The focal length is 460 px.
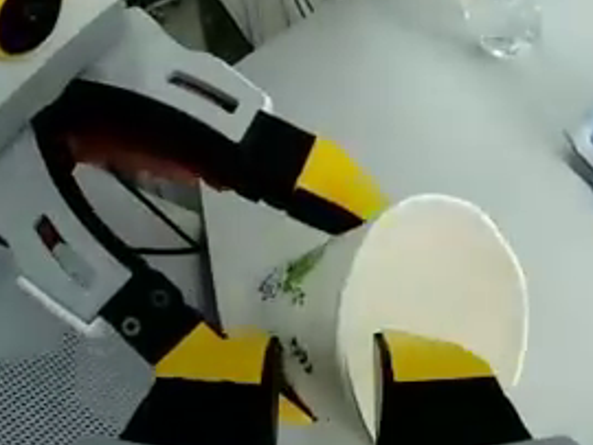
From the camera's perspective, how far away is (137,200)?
361 mm

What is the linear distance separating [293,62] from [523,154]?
0.950 feet

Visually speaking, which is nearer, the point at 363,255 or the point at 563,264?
the point at 363,255

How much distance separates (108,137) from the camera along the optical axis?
0.543 ft

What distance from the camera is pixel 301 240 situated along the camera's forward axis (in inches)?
12.68

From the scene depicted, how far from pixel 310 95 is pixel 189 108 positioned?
0.288m

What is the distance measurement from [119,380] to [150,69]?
20.5 cm

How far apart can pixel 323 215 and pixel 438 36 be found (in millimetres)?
290

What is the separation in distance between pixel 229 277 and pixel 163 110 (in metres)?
0.207

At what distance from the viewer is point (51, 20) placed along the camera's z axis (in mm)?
100

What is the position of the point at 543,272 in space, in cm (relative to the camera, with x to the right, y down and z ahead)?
(12.5, 3.1, 21.5)

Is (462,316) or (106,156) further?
(106,156)

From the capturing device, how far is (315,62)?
450mm

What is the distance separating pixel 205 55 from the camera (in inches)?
6.05

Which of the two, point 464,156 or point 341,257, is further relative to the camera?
point 464,156

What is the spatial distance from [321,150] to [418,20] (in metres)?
0.316

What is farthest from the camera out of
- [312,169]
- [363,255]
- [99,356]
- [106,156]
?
[99,356]

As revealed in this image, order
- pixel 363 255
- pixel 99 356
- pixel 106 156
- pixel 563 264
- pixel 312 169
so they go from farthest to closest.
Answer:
pixel 99 356 > pixel 563 264 > pixel 106 156 > pixel 312 169 > pixel 363 255

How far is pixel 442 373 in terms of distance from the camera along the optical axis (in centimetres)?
9.4

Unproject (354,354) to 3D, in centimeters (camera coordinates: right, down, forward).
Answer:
(1.4, 3.3, 11.3)

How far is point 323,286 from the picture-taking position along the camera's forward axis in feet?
0.395

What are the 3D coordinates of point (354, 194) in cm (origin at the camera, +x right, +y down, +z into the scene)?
(1.9, -0.9, 15.3)

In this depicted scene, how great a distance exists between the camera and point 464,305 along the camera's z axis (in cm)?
13.2
